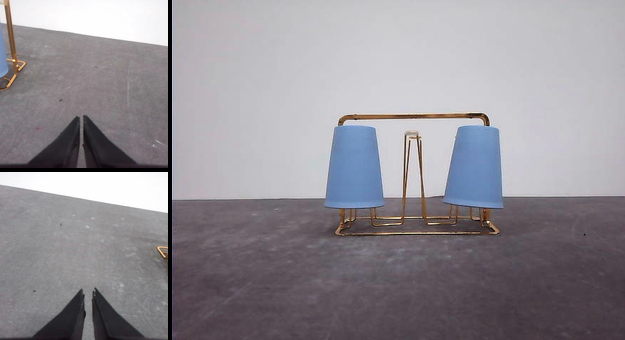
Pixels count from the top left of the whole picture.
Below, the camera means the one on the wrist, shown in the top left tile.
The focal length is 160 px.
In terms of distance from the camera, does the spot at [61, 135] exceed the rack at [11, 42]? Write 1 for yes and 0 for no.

0

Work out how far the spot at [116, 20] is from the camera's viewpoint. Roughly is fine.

Depth: 654 millimetres.

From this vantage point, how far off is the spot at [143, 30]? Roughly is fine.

I'd say 667 millimetres.

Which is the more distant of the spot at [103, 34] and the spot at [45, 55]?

It's the spot at [103, 34].

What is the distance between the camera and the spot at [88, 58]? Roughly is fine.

The camera is 492 millimetres from the spot at [88, 58].

